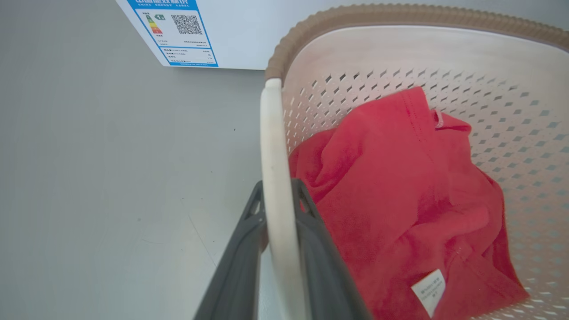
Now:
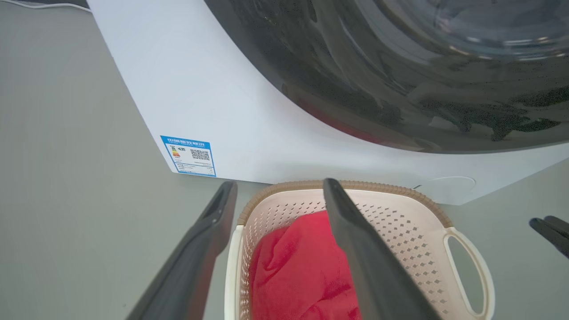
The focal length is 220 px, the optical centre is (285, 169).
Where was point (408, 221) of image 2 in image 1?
[541, 99]
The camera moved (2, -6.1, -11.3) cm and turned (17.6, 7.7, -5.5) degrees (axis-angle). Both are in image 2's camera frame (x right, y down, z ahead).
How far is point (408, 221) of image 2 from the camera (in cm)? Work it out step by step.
In image 1: (541, 99)
Lens distortion: too large to triangulate
Depth ≈ 34.0 cm
